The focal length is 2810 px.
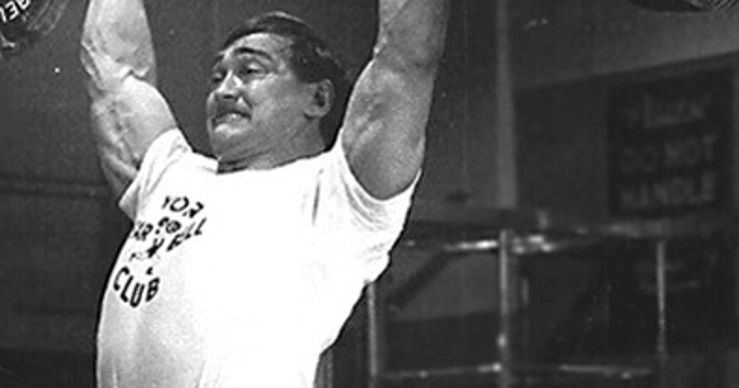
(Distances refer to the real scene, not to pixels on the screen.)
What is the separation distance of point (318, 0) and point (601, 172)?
0.53m

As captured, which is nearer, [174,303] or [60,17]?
[174,303]

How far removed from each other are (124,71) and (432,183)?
1.68ft

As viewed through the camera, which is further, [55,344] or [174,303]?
[55,344]

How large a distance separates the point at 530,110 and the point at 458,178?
18 cm

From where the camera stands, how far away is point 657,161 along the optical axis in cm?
448

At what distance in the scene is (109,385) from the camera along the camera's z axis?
4147 mm

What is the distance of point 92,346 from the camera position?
4.74 meters

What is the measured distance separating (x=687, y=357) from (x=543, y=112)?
454 mm

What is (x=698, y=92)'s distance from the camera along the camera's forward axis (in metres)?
4.42

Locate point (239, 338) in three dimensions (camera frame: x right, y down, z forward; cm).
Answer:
(-18, 20, 399)

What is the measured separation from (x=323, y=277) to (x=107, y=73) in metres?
0.57

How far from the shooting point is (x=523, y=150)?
4.51m

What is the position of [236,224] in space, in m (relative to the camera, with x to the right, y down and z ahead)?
(-0.19, 0.04, 4.06)

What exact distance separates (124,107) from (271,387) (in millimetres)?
625

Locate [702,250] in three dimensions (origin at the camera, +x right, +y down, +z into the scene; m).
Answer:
(0.52, 0.09, 4.42)

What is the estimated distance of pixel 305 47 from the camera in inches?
165

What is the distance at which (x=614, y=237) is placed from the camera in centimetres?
445

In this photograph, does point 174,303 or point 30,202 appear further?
point 30,202

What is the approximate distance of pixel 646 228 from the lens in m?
4.47

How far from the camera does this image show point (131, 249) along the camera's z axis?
420cm
